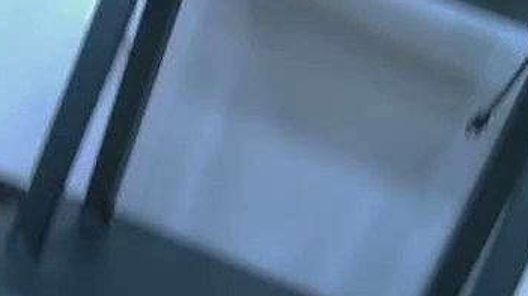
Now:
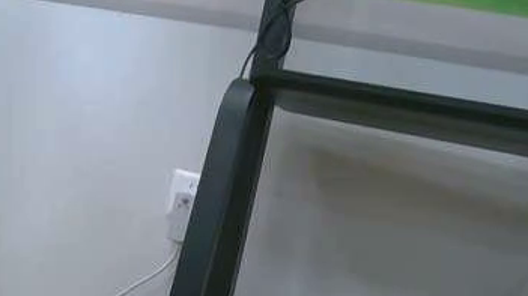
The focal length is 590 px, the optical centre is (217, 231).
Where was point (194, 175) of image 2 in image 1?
out of view
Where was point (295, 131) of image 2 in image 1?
out of view
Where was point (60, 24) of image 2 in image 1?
out of view
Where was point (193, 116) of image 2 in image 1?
out of view
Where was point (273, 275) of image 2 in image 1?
[188, 108]
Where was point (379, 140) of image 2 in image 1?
out of view
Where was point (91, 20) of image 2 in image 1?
out of view
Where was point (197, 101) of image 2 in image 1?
out of view
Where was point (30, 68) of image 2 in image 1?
out of view
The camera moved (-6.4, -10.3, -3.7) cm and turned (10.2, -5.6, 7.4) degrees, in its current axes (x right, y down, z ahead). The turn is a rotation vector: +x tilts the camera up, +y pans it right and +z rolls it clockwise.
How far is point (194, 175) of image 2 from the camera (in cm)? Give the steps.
In image 1: out of view, so can't triangulate
Depth ≈ 103.3 cm
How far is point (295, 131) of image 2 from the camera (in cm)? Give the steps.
In image 1: out of view, so can't triangulate
Depth ≈ 99.3 cm
